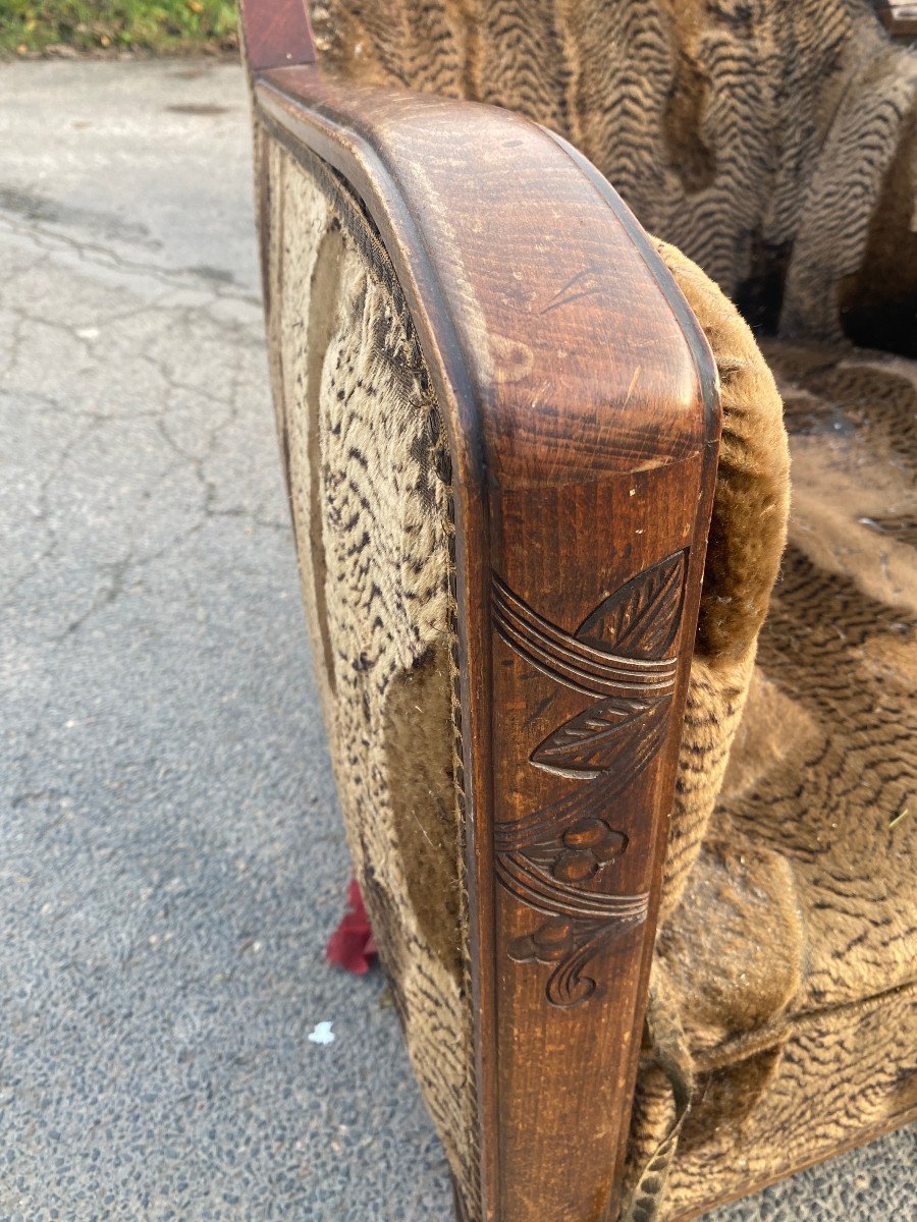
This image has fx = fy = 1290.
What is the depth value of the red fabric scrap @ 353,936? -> Around 1.197m.
